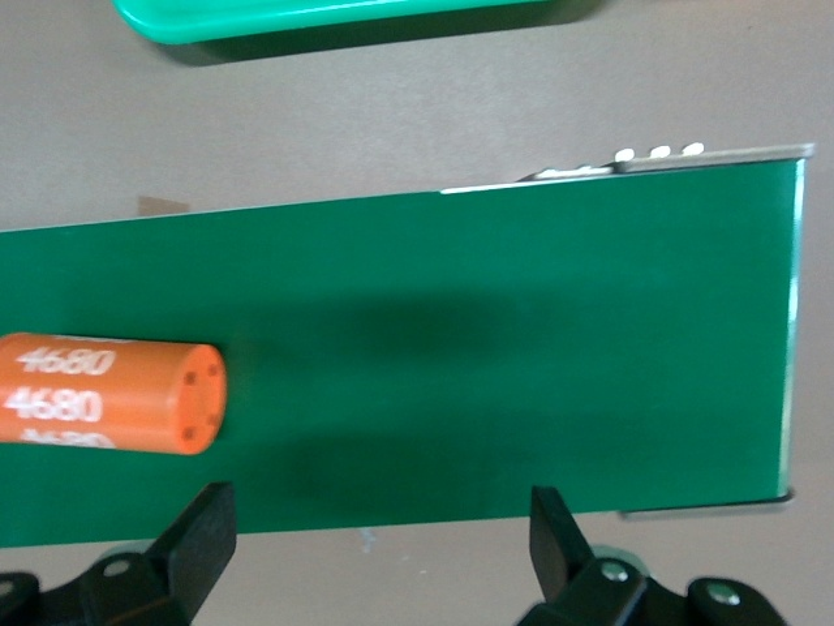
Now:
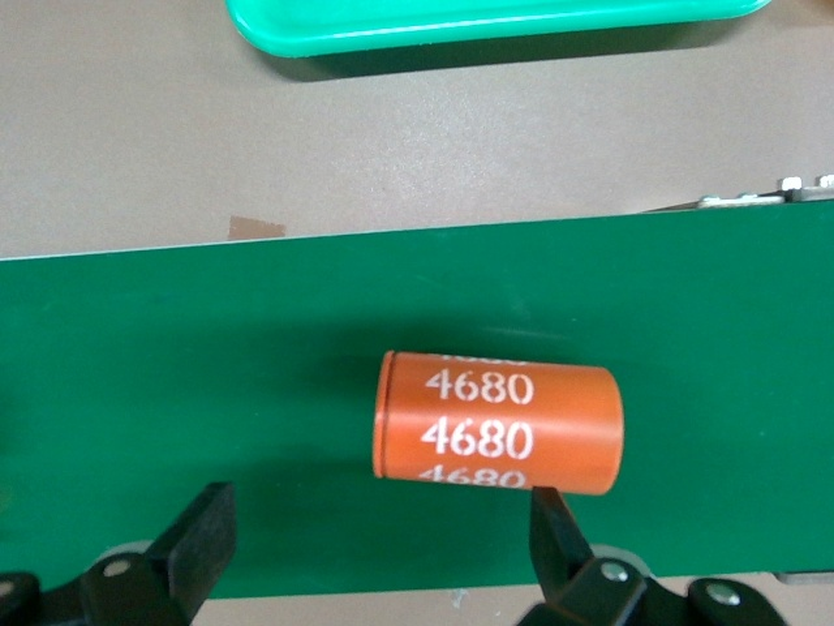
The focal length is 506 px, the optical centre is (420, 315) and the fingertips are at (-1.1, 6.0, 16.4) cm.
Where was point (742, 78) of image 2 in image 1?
[610, 53]
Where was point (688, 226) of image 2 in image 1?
[524, 197]
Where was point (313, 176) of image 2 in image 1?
[212, 156]
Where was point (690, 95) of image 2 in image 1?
[563, 70]
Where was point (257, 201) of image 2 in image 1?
[162, 181]
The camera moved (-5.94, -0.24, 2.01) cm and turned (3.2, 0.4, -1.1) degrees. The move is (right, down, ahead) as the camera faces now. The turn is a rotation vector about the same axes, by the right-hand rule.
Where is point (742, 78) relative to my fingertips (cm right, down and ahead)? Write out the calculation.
Same point in image 1: (610, 53)
Lens distortion: small
With the camera's turn undone = (610, 53) rotated by (-3.2, -0.4, 1.1) degrees = (606, 92)
Shift in x = 606 - 742 = -136 px
Pixels from centre = 606 - 420 = 186 px
Depth = (focal length × move right - pixels from centre × move ahead) / shift = (506 × (-5.94) - 186 × 2.01) / (-136) = (-3005.64 - 373.86) / (-136) = -3379.5 / (-136) = 24.8 cm
Right of the camera ≈ 16.0 cm
Down from the camera ≈ -11.8 cm
Offset = (right, down, depth) - fingertips = (16.0, -11.8, 24.8) - (-1.1, 6.0, 16.4) = (17.1, -17.8, 8.4) cm
Is that point where the fingertips would close? no
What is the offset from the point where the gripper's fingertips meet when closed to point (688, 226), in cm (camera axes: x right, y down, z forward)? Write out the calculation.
Same point in image 1: (524, 197)
Lens distortion: small
With the camera's turn undone = (524, 197) rotated by (-3.2, -0.4, 1.1) degrees = (521, 229)
Shift in x = 521 - 688 = -167 px
Pixels from centre = 521 - 420 = 101 px
Depth = (focal length × move right - pixels from centre × move ahead) / shift = (506 × (-5.94) - 101 × 2.01) / (-167) = (-3005.64 - 203.01) / (-167) = -3208.65 / (-167) = 19.2 cm
Right of the camera = (x - centre x) × depth / focal length = (688 - 420) × 19.2 / 506 = 10.2 cm
Down from the camera = (y - centre y) × depth / focal length = (226 - 315) × 19.2 / 506 = -3.4 cm
Offset = (right, down, depth) - fingertips = (10.2, -3.4, 19.2) - (-1.1, 6.0, 16.4) = (11.3, -9.4, 2.8) cm
Is that point where the fingertips would close? no
